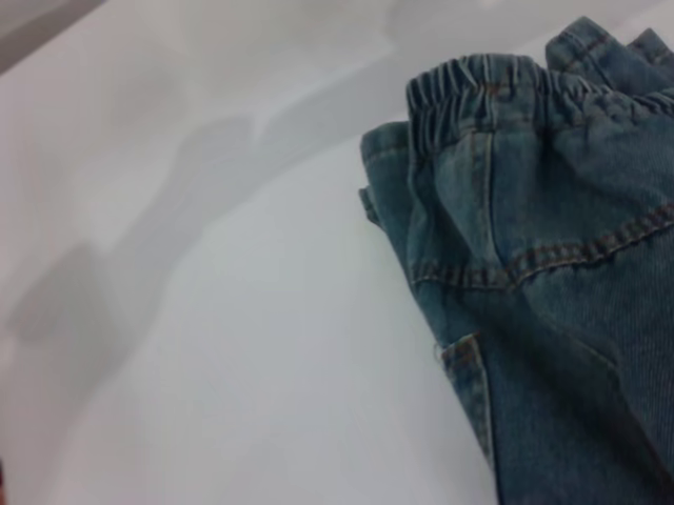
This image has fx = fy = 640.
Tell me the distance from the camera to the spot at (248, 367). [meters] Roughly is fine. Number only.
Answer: 0.34
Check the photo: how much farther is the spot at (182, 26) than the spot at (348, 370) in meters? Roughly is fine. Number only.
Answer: 0.25
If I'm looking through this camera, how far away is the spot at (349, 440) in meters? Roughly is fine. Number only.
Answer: 0.29
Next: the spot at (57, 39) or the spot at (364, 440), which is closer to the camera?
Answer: spot at (364, 440)
